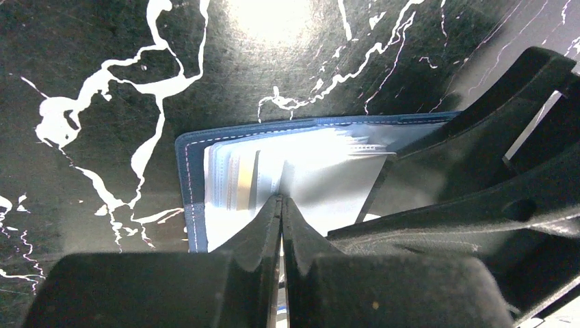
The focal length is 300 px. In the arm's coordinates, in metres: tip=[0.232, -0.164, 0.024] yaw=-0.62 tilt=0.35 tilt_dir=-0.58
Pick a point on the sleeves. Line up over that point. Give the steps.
Sleeves: at (321, 164)
Where the gripper would land: (272, 185)
Error right in the picture ~ 0.022 m
Error up in the picture ~ 0.018 m
Picture right, in the arm's axes = (cos(yaw), sin(yaw)) = (cos(-0.62), sin(-0.62)) = (0.814, -0.581)
Picture up, in the arm's axes = (-sin(yaw), cos(yaw)) = (0.581, 0.814)
Move = error right * picture right + error up * picture up = 0.022 * (0.814, -0.581) + 0.018 * (0.581, 0.814) = (0.028, 0.002) m
Target = tip + move = (0.232, -0.164) + (0.028, 0.002) = (0.260, -0.162) m
Distance to move = sqrt(0.028**2 + 0.002**2) = 0.028 m
Lined up before moving (within 0.02 m)? 0.028 >= 0.02, so no
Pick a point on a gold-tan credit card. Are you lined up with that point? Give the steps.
Gold-tan credit card: at (242, 182)
Where the gripper would land: (272, 185)
Error right in the picture ~ -0.015 m
Error up in the picture ~ 0.016 m
Picture right, in the arm's axes = (cos(yaw), sin(yaw)) = (cos(-0.62), sin(-0.62)) = (0.814, -0.581)
Picture up, in the arm's axes = (-sin(yaw), cos(yaw)) = (0.581, 0.814)
Move = error right * picture right + error up * picture up = -0.015 * (0.814, -0.581) + 0.016 * (0.581, 0.814) = (-0.003, 0.022) m
Target = tip + move = (0.232, -0.164) + (-0.003, 0.022) = (0.229, -0.142) m
Distance to move = sqrt((-0.003)**2 + 0.022**2) = 0.022 m
Lined up (within 0.02 m)? 0.022 >= 0.02, so no
